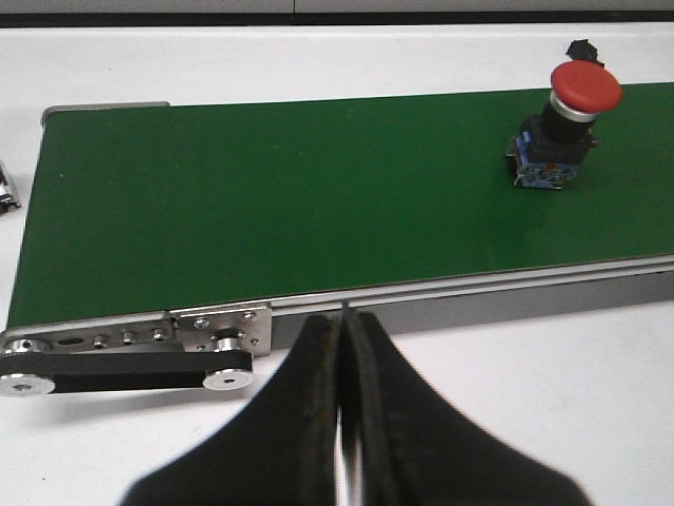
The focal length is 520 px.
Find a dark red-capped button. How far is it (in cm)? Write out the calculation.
Location: (583, 84)
Endpoints: (553, 70), (618, 103)
Size in pixels = sqrt((618 - 553)**2 + (103 - 70)**2) = 73 px
Actual size ~ 3.8 cm
Distance = focal length * actual size / size in pixels = 520 * 3.8 / 73 = 27.1 cm
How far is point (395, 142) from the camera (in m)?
0.351
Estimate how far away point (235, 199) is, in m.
0.311
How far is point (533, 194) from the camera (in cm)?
33.5
